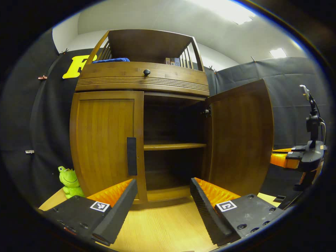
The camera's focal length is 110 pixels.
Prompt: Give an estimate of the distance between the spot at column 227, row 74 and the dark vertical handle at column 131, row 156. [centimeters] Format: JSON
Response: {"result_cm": 146.1}

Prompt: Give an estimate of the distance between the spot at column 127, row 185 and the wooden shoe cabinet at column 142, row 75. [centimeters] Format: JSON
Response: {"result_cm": 41.7}

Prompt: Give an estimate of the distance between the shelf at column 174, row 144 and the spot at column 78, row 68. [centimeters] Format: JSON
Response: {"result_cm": 109.5}

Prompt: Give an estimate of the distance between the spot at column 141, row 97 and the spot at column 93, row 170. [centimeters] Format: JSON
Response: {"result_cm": 36.5}

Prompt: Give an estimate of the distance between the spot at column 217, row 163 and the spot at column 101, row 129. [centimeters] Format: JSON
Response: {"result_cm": 45.2}

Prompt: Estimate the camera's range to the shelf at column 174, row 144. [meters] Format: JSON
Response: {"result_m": 0.455}

